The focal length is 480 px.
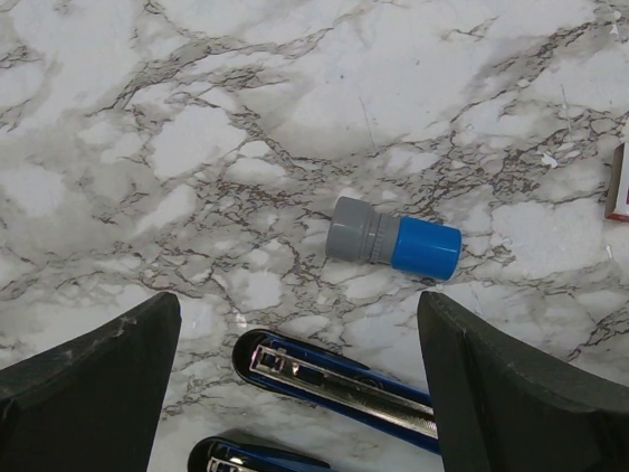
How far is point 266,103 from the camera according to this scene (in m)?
0.29

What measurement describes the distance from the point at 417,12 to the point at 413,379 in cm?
20.9

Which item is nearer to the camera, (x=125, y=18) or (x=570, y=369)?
(x=570, y=369)

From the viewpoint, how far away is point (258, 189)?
27.8 cm

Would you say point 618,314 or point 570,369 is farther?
point 618,314

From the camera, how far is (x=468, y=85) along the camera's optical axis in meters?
0.27

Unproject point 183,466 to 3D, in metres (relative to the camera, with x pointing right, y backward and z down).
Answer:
(-0.070, -0.257, 0.123)

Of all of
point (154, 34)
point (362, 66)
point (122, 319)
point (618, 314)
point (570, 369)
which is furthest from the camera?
point (154, 34)

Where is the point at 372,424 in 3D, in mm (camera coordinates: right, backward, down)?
(27, -225, 89)

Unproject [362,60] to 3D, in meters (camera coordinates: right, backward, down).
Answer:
(0.028, -0.284, -0.102)

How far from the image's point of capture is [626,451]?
0.166 ft

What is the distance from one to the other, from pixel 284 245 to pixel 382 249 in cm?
5.9

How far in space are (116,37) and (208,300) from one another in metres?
0.18

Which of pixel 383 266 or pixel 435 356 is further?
pixel 383 266

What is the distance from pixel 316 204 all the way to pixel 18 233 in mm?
181

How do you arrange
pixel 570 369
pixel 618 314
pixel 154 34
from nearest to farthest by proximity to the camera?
pixel 570 369, pixel 618 314, pixel 154 34

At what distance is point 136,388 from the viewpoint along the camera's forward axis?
113 millimetres

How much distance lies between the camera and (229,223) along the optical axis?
0.908 feet

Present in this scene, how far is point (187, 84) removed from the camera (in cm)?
29.5

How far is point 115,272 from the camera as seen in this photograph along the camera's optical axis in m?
0.28

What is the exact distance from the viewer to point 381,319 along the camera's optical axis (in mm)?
257

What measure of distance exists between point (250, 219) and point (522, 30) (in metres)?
0.19

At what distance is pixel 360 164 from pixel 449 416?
179 mm
